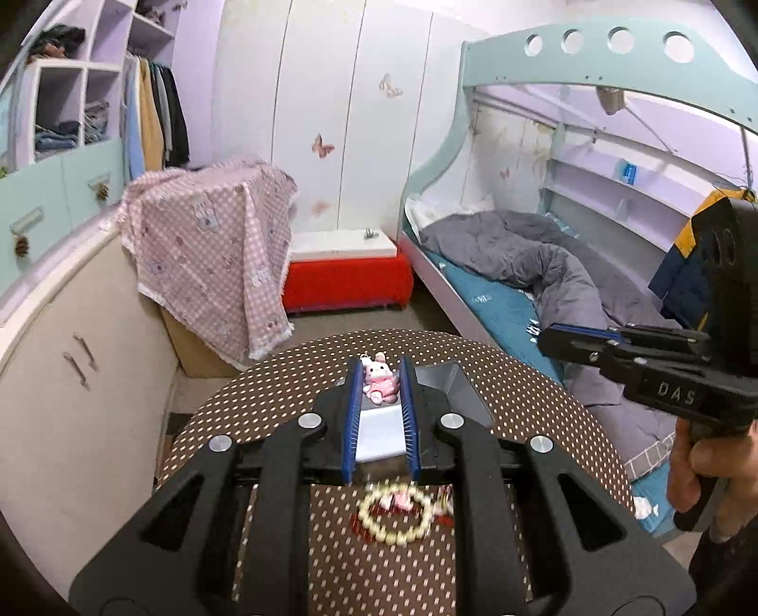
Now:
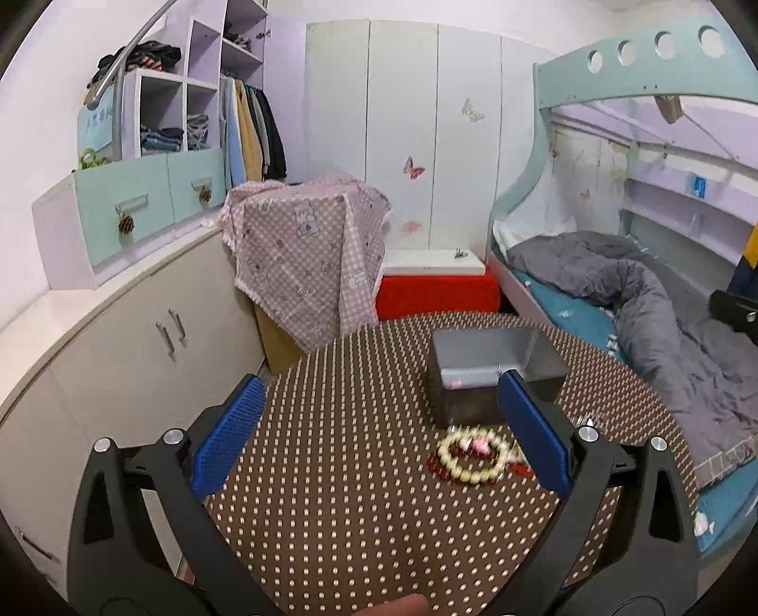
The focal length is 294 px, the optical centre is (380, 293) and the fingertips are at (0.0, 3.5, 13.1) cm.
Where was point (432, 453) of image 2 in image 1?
[353, 515]
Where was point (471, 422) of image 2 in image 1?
[390, 475]
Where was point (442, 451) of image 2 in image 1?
[362, 515]
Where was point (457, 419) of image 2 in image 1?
[375, 474]
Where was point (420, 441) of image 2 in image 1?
[340, 502]
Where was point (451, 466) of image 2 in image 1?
[375, 530]
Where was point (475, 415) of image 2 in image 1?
[394, 468]
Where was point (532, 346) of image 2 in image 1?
[451, 381]
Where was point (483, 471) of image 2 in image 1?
[409, 531]
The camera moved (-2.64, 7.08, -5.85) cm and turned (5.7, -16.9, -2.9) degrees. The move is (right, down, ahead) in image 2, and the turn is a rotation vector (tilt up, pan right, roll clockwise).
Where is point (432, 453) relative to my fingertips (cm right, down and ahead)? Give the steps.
Match in image 1: (353, 515)
Lens distortion: too large to triangulate
Depth ≈ 25.4 cm
Right of the camera ≈ 5.1 cm
Down from the camera ≈ 15.8 cm
Offset = (right, down, depth) - fingertips = (5.1, 15.8, 25.4) - (0.0, 3.5, 13.1) = (5.1, 12.3, 12.3) cm
Between the fingers? no
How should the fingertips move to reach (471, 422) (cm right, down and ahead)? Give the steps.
Match in image 1: (390, 475)
Lens distortion: too large to triangulate
Depth ≈ 27.6 cm
Right of the camera ≈ 9.5 cm
Down from the camera ≈ 13.6 cm
Offset = (right, down, depth) - fingertips = (9.5, 13.6, 27.6) - (0.0, 3.5, 13.1) = (9.5, 10.1, 14.5) cm
Between the fingers? no
